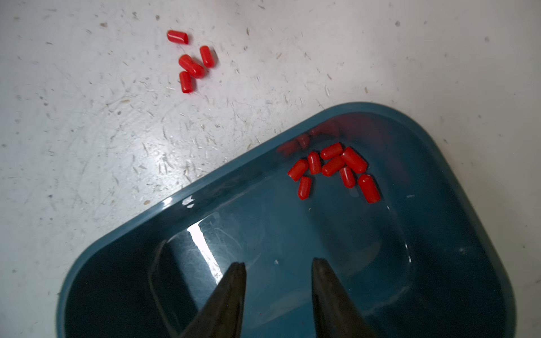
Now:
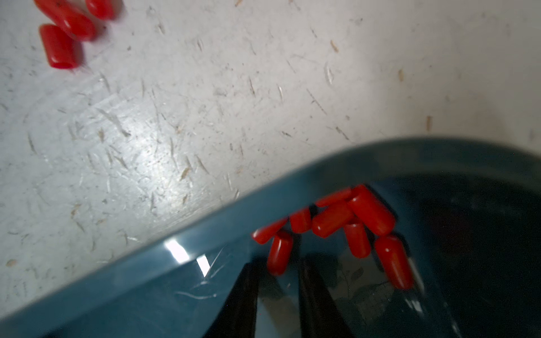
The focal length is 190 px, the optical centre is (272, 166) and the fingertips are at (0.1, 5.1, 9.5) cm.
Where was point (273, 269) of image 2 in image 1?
[301, 195]
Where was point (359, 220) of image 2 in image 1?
[347, 166]
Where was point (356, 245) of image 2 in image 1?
[346, 180]
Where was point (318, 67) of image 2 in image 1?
[321, 87]
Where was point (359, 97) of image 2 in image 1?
[343, 102]
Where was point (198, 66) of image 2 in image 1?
[257, 89]
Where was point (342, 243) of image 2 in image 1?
[339, 180]
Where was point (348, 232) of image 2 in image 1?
[342, 173]
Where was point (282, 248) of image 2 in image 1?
[305, 182]
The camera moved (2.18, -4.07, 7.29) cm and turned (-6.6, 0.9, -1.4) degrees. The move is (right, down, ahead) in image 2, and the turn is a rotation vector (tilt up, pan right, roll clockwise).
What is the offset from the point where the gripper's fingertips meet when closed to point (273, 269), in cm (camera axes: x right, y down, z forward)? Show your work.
Match in image 1: (301, 195)
Lens distortion: small
With the camera's turn undone = (301, 195) rotated by (6.6, -0.9, 1.4) degrees = (297, 174)
Parallax in y = 174 - 269 = -95 px
Pixels from centre = 174 - 166 = 8 px
Depth = (focal length × move down - pixels from centre × move ahead) / parallax = (190 × (-4.07) - 8 × 7.29) / (-95) = (-773.3 - 58.32) / (-95) = -831.62 / (-95) = 8.8 cm
Right of the camera ≈ 0.1 cm
Down from the camera ≈ 4.4 cm
From the fingertips = (right, down, depth) - fingertips = (0.1, 4.4, 8.8) - (0.1, 5.1, 9.5) = (0.0, -0.7, -0.7) cm
Between the fingers? yes
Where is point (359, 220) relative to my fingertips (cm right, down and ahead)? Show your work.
Match in image 1: (347, 166)
Lens distortion: small
With the camera's turn undone = (347, 166) rotated by (6.6, -0.9, 1.4) degrees = (344, 146)
Parallax in y = 146 - 220 = -74 px
Pixels from centre = 146 - 166 = -20 px
Depth = (focal length × move down - pixels from centre × move ahead) / parallax = (190 × (-4.07) - (-20) × 7.29) / (-74) = (-773.3 - (-145.8)) / (-74) = -627.5 / (-74) = 8.5 cm
Right of the camera = (x - centre x) × depth / focal length = (359 - 272) × 8.5 / 190 = 3.9 cm
Down from the camera = (y - centre y) × depth / focal length = (220 - 166) × 8.5 / 190 = 2.4 cm
From the fingertips = (right, down, depth) - fingertips = (3.9, 2.4, 8.5) - (0.1, 5.1, 9.5) = (3.8, -2.7, -1.0) cm
Between the fingers? no
